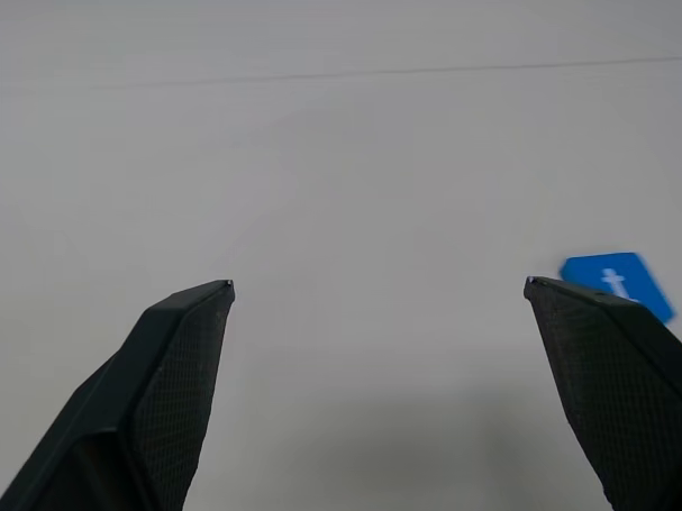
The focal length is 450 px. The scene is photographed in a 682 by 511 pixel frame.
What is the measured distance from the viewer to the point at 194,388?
7.6 cm

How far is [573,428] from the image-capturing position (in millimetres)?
84

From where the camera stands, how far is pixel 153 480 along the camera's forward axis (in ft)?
0.201

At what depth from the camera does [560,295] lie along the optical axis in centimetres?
8.8

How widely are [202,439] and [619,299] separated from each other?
80mm

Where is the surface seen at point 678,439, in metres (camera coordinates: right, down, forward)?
(0.045, 0.025, 0.059)

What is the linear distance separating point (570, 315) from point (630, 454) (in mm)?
25

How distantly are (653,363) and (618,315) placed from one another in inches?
0.43

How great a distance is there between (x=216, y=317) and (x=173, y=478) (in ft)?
0.103

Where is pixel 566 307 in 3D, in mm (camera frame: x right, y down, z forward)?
(44, 10, 86)

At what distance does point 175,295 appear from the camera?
0.295ft

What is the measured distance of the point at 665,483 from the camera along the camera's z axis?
0.199 feet

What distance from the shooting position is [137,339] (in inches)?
2.67

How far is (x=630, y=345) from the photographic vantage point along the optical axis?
67mm

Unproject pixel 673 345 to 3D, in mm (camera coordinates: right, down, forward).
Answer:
(50, 13, 66)

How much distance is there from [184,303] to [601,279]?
0.161 m

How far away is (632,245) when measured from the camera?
19.9cm

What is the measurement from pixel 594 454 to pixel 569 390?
1.2cm
